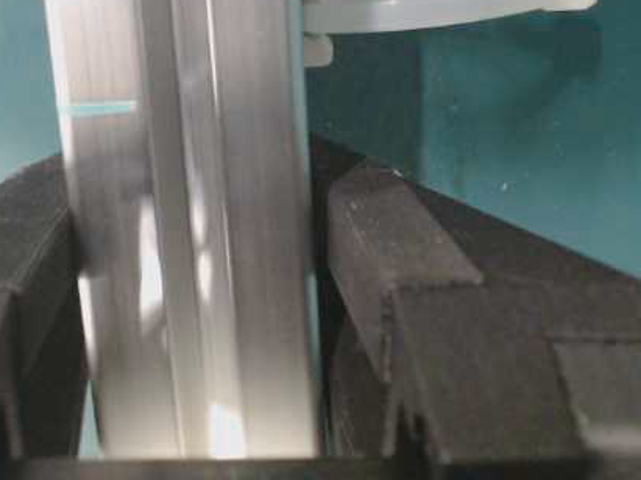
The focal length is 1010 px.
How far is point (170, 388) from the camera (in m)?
0.118
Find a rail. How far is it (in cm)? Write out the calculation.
Position in the image: (175, 13)
Edge pixels: (57, 102), (303, 85)
Apparent size = √((303 − 57)² + (102 − 85)²) = 247 px
Physical size ≈ 2.7 cm
Depth = focal length × physical size / apparent size = 1010 × 2.7 / 247 = 11.0 cm
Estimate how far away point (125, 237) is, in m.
0.115
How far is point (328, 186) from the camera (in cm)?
11.7
